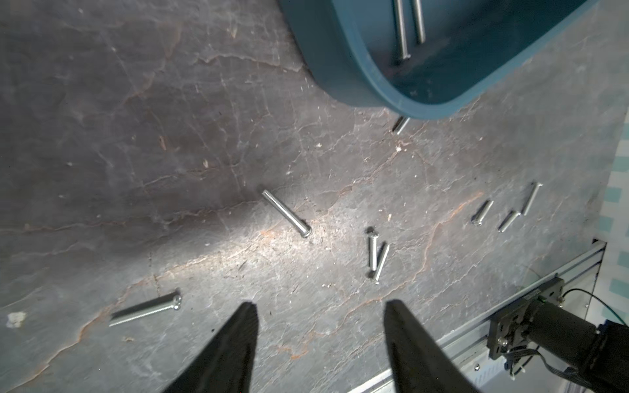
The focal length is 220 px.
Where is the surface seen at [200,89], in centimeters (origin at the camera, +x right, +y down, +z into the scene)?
(-6.0, -4.9, 11.3)

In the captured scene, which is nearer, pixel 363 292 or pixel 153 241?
pixel 153 241

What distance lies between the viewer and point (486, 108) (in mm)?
213

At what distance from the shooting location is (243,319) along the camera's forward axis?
7.9 cm

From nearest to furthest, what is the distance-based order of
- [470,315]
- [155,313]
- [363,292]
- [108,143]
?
[108,143], [155,313], [363,292], [470,315]

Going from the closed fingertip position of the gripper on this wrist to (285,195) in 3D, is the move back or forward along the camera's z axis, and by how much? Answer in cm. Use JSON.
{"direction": "forward", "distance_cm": 4.8}

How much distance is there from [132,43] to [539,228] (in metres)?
0.478

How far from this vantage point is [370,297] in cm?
19.4

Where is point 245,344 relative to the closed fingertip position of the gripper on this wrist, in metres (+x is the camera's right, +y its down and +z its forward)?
(-0.025, 0.000, -0.018)

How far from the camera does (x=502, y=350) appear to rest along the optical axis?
0.314m

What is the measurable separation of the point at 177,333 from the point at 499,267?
358mm

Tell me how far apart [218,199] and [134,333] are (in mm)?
82

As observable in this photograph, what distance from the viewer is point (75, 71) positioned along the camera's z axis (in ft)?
0.306

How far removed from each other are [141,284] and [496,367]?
0.478m

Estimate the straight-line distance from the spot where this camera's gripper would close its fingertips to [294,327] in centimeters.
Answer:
8.6

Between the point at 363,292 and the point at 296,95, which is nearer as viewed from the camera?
the point at 296,95

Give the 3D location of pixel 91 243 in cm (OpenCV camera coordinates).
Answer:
(-10.9, 2.4, 10.6)

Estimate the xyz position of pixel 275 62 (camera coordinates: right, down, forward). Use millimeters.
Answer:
(-24, -69, 126)

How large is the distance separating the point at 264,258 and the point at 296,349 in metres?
0.080

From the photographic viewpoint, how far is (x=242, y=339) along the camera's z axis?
0.074 meters

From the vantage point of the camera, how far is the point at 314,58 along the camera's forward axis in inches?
4.46

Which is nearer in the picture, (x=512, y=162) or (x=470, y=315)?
(x=512, y=162)

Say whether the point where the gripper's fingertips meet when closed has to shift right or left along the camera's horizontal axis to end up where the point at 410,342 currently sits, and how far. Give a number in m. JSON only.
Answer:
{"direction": "right", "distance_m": 0.029}

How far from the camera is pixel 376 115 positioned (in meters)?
0.161

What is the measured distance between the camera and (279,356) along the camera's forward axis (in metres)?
0.164

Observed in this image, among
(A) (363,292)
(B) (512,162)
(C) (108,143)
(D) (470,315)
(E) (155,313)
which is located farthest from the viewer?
(D) (470,315)

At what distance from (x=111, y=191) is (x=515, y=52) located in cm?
21.7
